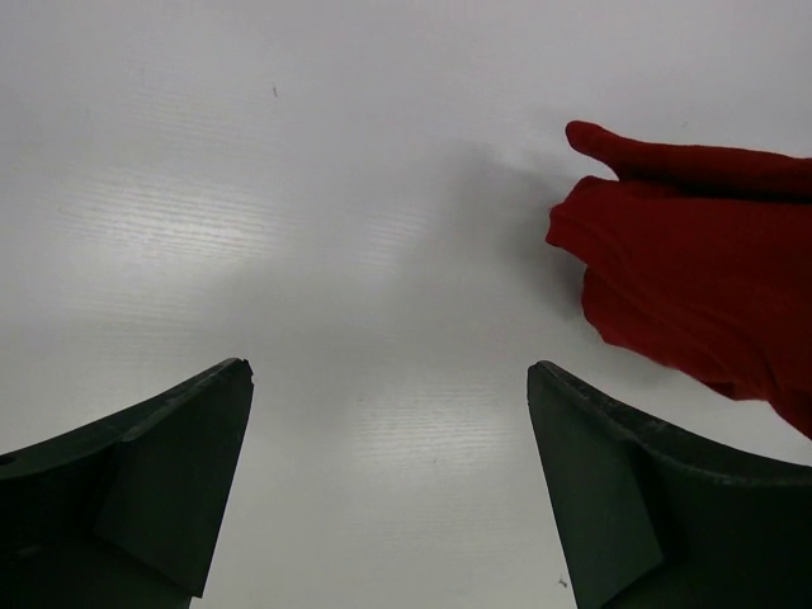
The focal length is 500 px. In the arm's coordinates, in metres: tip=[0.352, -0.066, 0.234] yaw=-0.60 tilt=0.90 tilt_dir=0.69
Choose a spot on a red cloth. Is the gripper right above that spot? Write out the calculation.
Red cloth: at (698, 292)
Spot straight below the gripper: (303, 325)
Error right in the picture ≈ 0.166 m
Error up in the picture ≈ 0.020 m
Picture right, in the arm's axes = (cos(yaw), sin(yaw)) = (cos(-0.60), sin(-0.60)) = (0.825, -0.565)
Picture up, in the arm's axes = (-sin(yaw), cos(yaw)) = (0.565, 0.825)
Move = error right × picture right + error up × picture up = 0.166 × (0.825, -0.565) + 0.020 × (0.565, 0.825) = (0.148, -0.077) m
New position = tip + move = (0.352, -0.066) + (0.148, -0.077) = (0.500, -0.143) m
Distance to move = √(0.148² + (-0.077)²) = 0.167 m
Lined up (within 0.02 m)? 0.167 ≥ 0.02, so no
